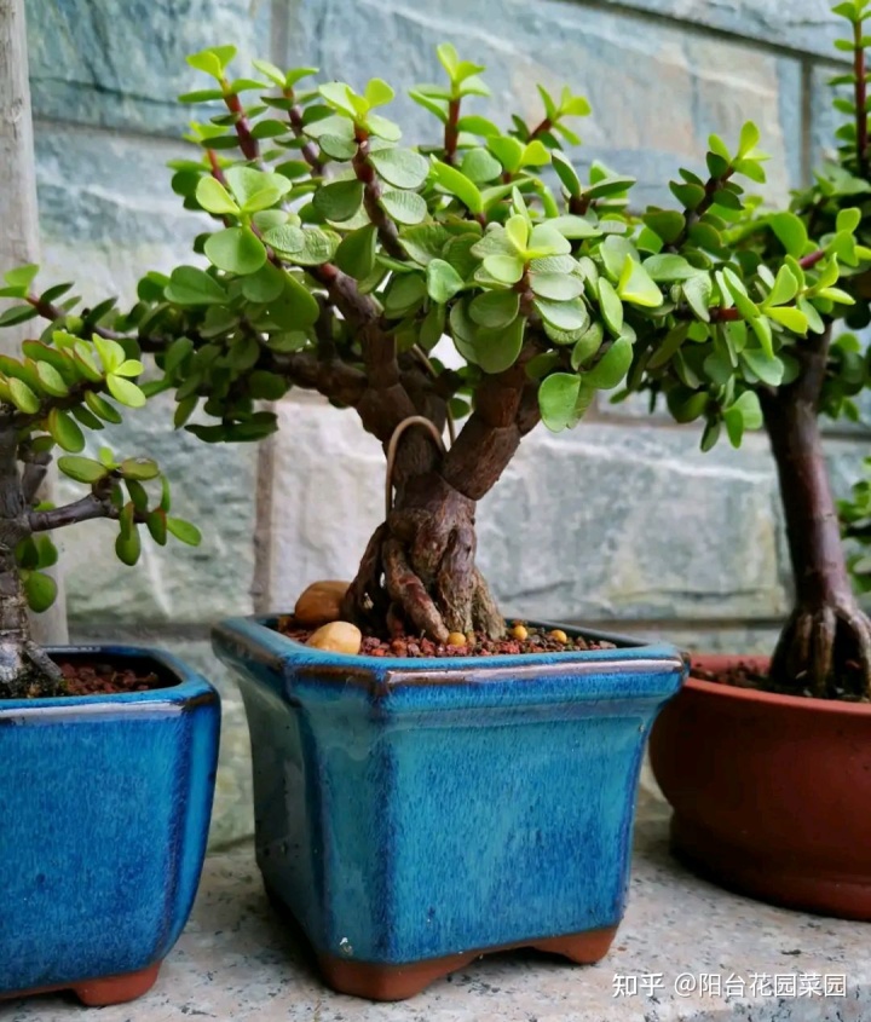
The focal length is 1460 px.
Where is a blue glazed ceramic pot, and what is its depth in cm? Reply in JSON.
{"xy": [445, 800], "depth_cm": 37.4}
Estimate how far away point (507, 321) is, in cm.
35.5
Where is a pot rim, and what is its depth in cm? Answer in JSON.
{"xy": [451, 664], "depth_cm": 36.6}
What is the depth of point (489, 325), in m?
0.357
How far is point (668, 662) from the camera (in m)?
0.389
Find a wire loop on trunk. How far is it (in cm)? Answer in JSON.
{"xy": [393, 450], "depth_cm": 42.2}
